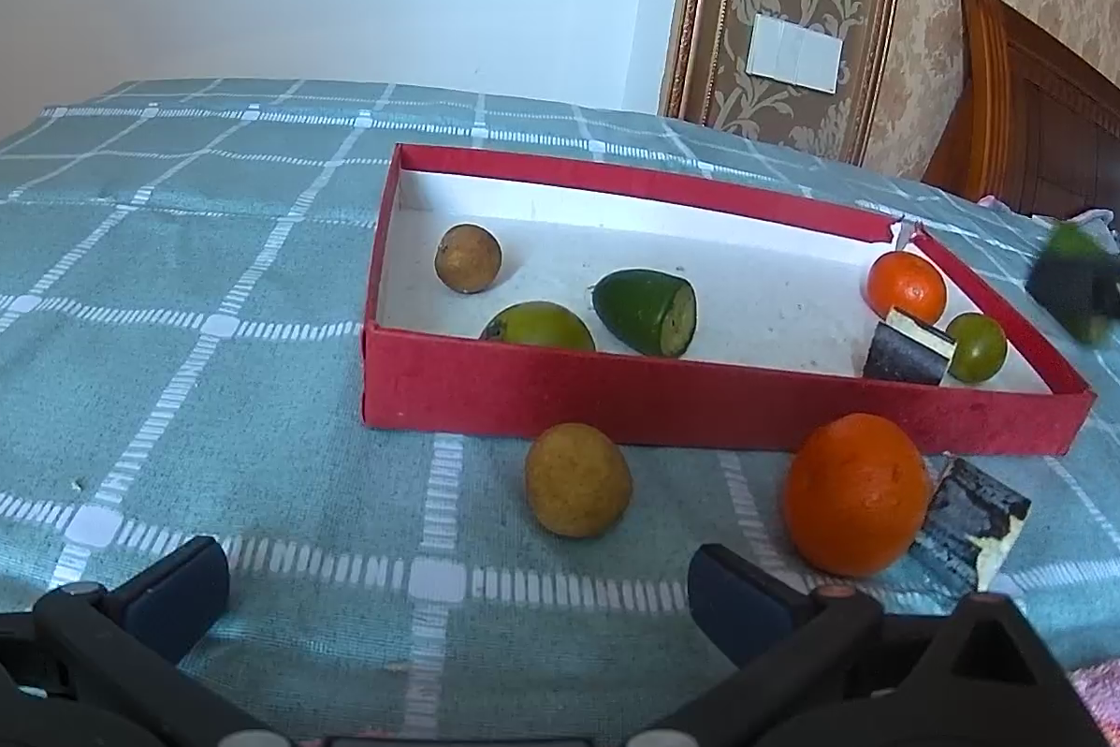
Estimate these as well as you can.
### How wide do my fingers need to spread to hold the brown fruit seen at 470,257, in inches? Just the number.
1

